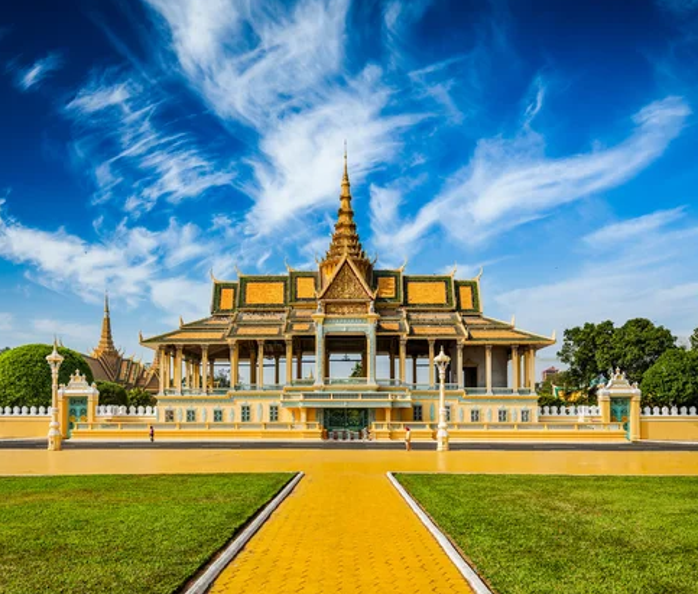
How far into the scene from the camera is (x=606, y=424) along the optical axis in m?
40.5

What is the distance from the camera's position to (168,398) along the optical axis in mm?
45761

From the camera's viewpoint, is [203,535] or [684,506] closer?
[203,535]

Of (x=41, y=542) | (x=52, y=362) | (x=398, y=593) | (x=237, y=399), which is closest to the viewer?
(x=398, y=593)

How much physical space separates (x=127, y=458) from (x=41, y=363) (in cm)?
3381

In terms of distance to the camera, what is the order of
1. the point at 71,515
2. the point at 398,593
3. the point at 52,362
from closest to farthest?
the point at 398,593 → the point at 71,515 → the point at 52,362

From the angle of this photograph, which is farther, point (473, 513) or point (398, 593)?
point (473, 513)

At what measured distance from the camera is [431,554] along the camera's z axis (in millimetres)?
9056

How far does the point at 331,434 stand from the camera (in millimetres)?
41333

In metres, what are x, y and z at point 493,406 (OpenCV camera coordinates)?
(9.94, 7.58, 45.50)

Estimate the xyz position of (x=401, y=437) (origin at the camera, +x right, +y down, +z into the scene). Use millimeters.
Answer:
(3112, 8422, 39573)

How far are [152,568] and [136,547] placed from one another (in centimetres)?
124

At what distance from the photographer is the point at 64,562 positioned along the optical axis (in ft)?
25.7

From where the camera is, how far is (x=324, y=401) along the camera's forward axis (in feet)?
139

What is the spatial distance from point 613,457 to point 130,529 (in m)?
21.7

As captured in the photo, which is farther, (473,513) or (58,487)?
(58,487)

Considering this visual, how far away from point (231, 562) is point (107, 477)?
33.8ft

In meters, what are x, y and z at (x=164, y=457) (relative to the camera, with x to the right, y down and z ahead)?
(-7.25, 6.29, 25.72)

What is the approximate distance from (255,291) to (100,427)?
17.5 meters

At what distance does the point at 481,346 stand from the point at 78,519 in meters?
42.6

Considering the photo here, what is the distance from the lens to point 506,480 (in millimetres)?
16955

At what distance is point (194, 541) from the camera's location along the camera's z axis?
913cm

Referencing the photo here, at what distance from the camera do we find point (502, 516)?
37.0ft
